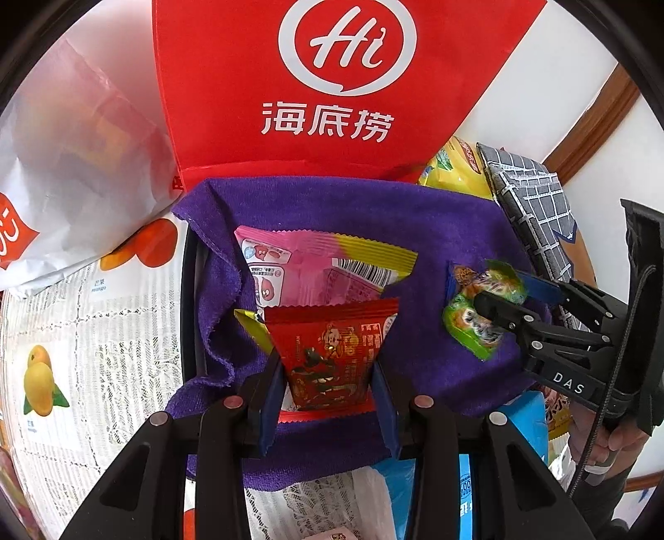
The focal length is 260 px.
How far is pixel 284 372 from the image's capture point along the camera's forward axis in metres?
0.105

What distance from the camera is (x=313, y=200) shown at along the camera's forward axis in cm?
20.6

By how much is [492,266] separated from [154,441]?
0.231m

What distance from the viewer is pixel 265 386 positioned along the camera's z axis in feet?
0.280

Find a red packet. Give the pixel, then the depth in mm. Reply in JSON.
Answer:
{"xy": [332, 353], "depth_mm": 103}

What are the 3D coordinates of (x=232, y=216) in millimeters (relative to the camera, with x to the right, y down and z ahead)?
(-77, -59, 191)

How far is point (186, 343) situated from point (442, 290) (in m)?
0.207

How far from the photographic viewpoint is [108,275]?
15.6cm

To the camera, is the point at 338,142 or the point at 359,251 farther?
the point at 338,142

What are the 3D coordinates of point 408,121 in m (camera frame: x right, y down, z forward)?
(0.061, -0.127, 0.157)

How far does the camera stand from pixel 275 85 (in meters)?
0.117

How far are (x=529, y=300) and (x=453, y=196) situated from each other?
0.137 metres

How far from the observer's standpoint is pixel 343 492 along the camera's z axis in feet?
0.444

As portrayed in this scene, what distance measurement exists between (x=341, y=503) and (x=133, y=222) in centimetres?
27.0

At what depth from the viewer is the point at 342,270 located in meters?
0.130

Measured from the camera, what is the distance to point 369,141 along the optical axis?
17.4 cm

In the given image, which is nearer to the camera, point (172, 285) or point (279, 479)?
point (279, 479)

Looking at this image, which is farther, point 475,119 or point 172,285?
point 475,119
